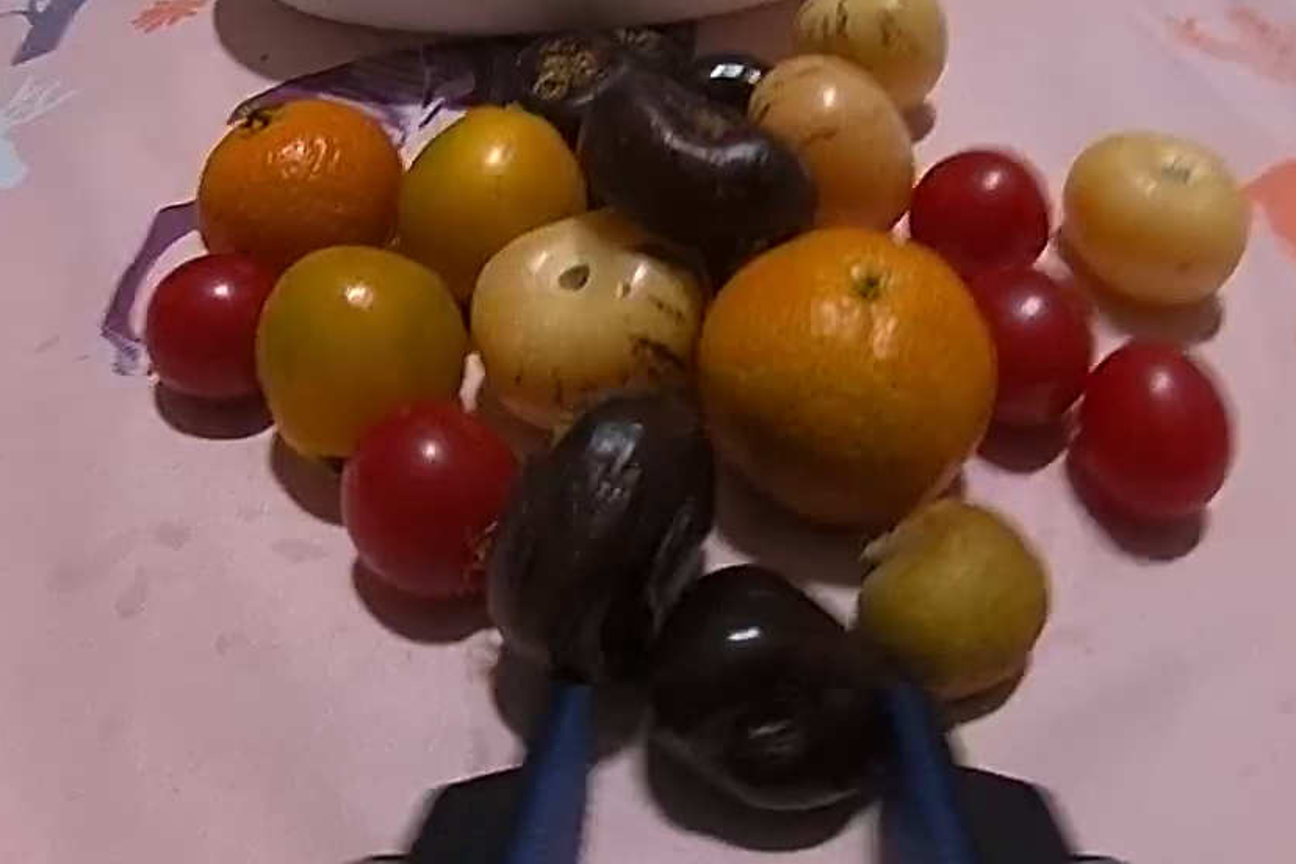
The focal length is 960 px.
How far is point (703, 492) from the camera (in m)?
0.121
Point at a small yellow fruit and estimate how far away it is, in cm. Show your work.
Position in the image: (952, 592)
Edge pixels: (887, 536), (1029, 657)
Apparent size = sqrt((1029 - 887)**2 + (657 - 536)**2) = 187 px
Physical size ~ 2.7 cm
Distance from the camera = focal length * physical size / apparent size = 960 * 2.7 / 187 = 13.9 cm
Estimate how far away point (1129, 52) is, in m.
0.295
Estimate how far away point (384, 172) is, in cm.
17.9
